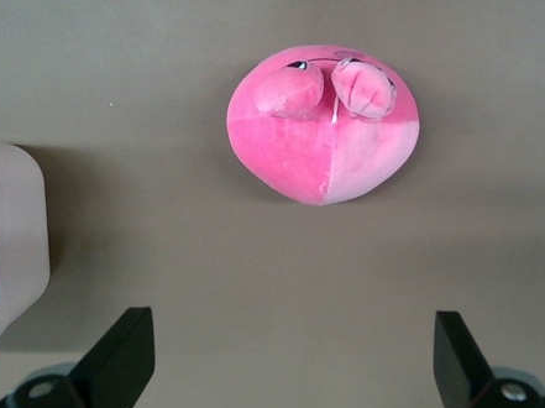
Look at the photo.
| offset to the toy at column 323, row 116, gripper frame | 0.3 inches right, then 2.3 inches up, then 9.6 inches forward |
